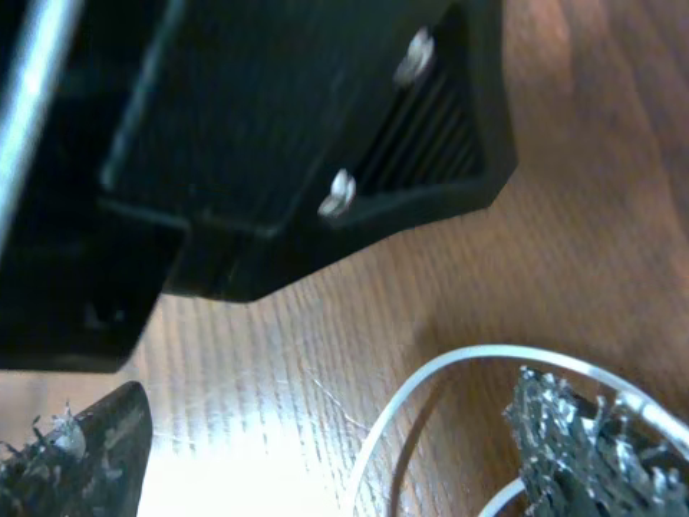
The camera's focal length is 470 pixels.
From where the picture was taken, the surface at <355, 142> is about 6.8 centimeters away.
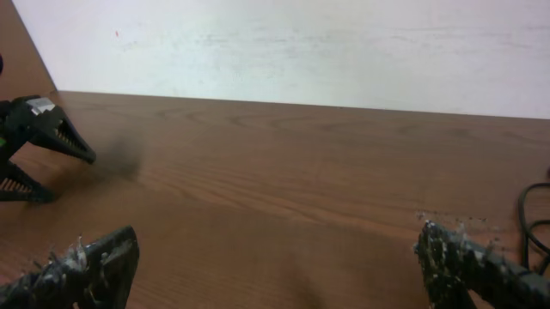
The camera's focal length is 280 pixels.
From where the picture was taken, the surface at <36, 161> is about 50.3 centimeters away.
